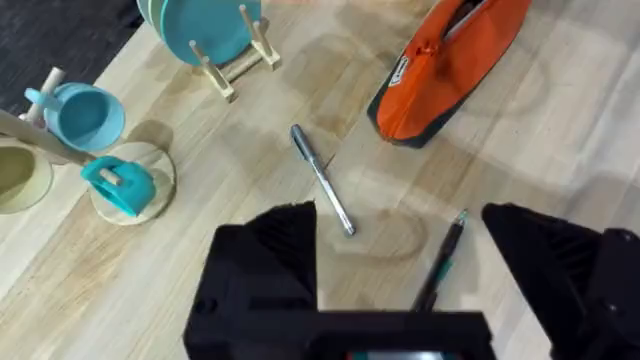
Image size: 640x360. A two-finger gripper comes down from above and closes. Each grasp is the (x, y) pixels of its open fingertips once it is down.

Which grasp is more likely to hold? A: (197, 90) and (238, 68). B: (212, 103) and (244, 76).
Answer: A

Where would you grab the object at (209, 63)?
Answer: [[206, 86], [229, 69]]

